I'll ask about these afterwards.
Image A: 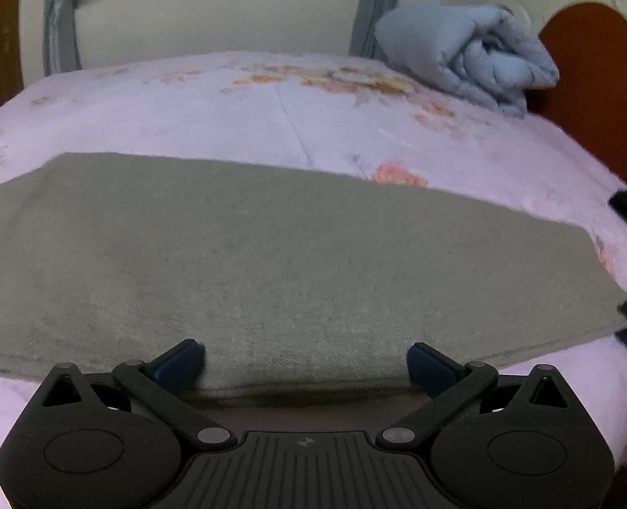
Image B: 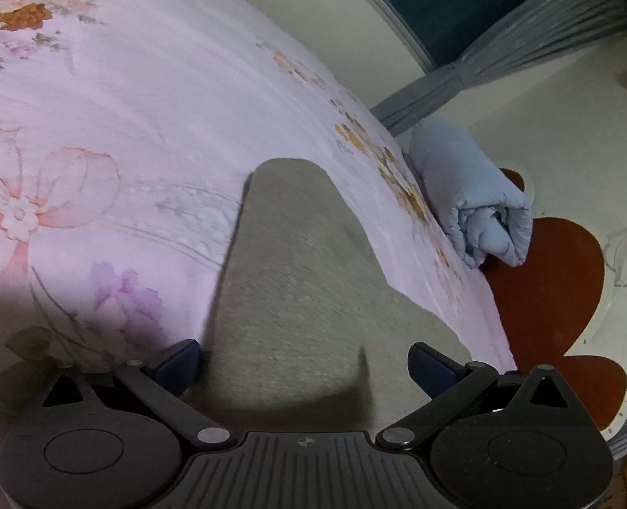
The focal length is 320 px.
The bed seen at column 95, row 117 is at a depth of 14.8 cm.
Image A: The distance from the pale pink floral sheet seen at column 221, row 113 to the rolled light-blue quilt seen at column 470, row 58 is 73.9 cm.
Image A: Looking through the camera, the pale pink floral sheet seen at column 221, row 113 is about 39.0 cm away.
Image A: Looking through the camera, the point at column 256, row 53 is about 94.0 cm away.
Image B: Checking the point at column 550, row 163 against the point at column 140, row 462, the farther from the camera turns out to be the point at column 550, row 163.
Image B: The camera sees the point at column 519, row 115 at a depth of 154.0 cm.
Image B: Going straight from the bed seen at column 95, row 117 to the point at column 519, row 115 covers 215.3 cm.
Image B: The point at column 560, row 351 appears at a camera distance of 88.6 cm.
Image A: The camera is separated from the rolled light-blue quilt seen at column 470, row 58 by 68.7 cm.
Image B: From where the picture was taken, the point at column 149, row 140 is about 17.7 cm away.
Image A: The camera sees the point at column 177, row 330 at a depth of 14.5 cm.
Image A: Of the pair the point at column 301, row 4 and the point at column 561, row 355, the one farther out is the point at column 301, row 4.
